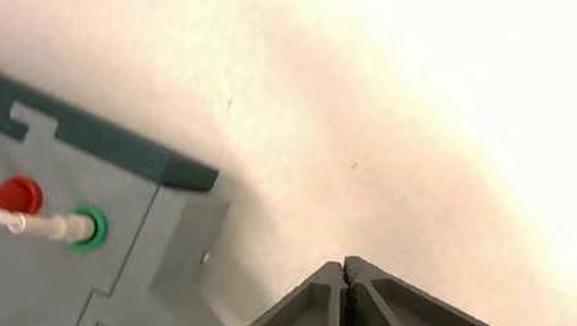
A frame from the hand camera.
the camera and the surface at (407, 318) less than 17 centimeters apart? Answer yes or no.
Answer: Yes
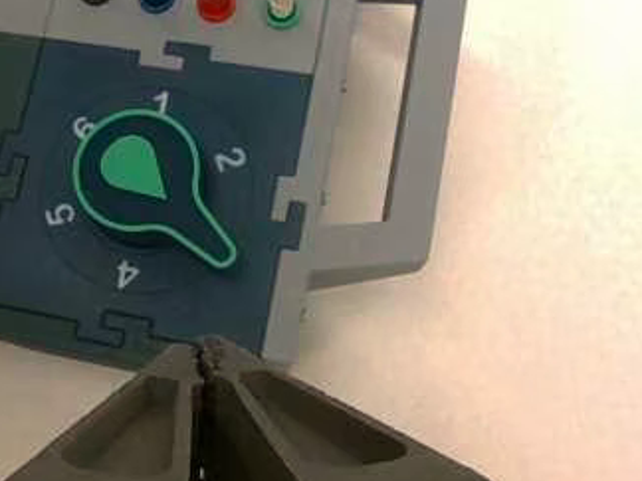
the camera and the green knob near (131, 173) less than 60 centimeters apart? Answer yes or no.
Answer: Yes
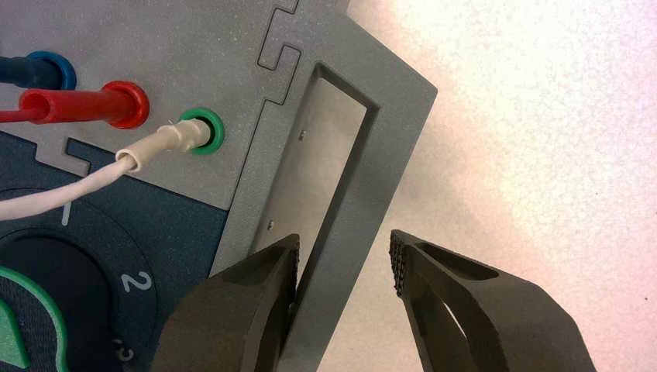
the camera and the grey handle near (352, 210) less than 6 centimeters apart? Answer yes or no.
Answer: No
